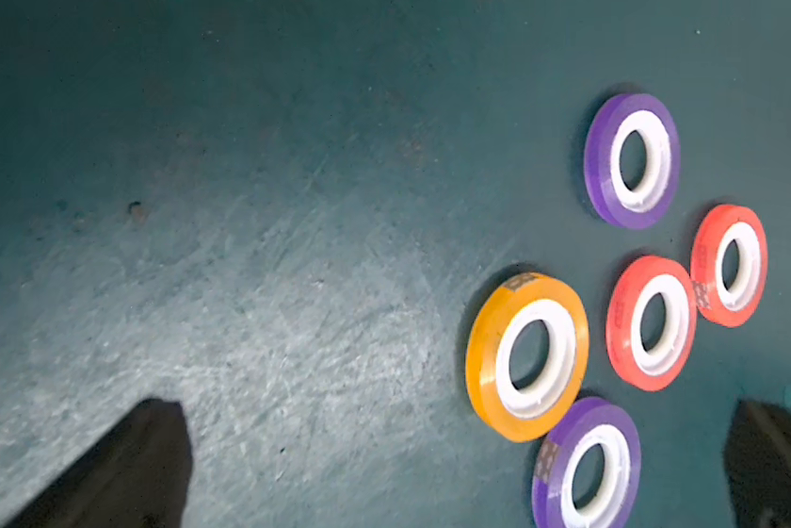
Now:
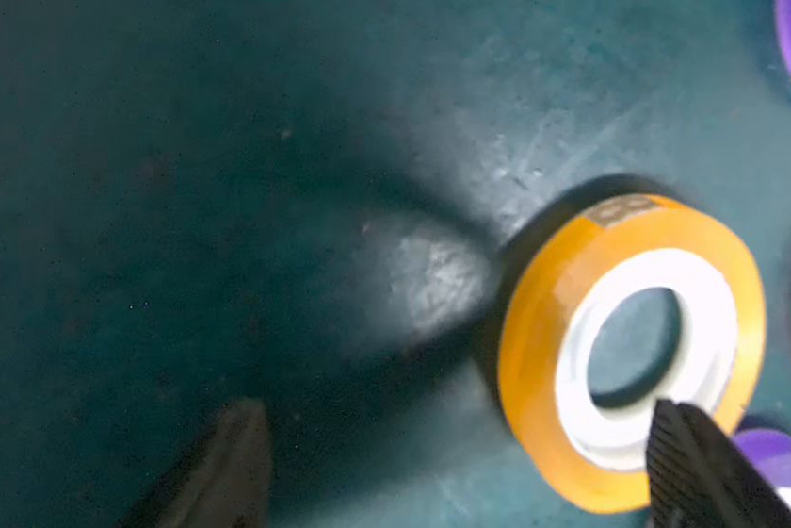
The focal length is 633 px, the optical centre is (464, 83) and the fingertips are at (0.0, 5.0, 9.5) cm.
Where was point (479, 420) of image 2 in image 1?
[456, 401]
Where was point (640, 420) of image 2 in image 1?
[536, 394]
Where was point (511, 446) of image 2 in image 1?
[471, 414]
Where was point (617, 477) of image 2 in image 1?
[525, 422]
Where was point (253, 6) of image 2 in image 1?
[361, 198]
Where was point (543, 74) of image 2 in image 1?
[482, 216]
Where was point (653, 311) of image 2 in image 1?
[536, 334]
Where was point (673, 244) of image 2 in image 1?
[545, 297]
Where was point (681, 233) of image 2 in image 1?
[548, 291]
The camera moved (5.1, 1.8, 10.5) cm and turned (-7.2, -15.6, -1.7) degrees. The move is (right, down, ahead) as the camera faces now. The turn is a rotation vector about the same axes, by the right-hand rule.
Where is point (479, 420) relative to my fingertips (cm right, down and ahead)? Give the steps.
In image 1: (456, 401)
Lens distortion: small
Corrected for the turn = (456, 401) rotated by (7.2, 15.6, 1.7) degrees = (620, 317)
Shift in x = 620 - 479 = 141 px
Pixels from centre = 620 - 464 = 156 px
Depth = (focal length × move right - pixels from centre × move ahead) / shift = (633 × 5.1 - 156 × 10.5) / 141 = (3228.3 - 1638) / 141 = 1590.3 / 141 = 11.3 cm
Right of the camera ≈ 0.3 cm
Down from the camera ≈ 5.6 cm
Offset = (right, down, depth) - fingertips = (0.3, 5.6, 11.3) - (0.0, 5.0, 9.5) = (0.3, 0.6, 1.8) cm
Between the fingers? maybe
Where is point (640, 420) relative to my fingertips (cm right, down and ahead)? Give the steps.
In image 1: (536, 394)
Lens distortion: small, but non-square pixels can throw off triangulation
Estimated depth ≈ 11.9 cm
Right of the camera ≈ 3.3 cm
Down from the camera ≈ 6.0 cm
Offset = (right, down, depth) - fingertips = (3.3, 6.0, 11.9) - (0.0, 5.0, 9.5) = (3.3, 1.0, 2.4) cm
Between the fingers? no
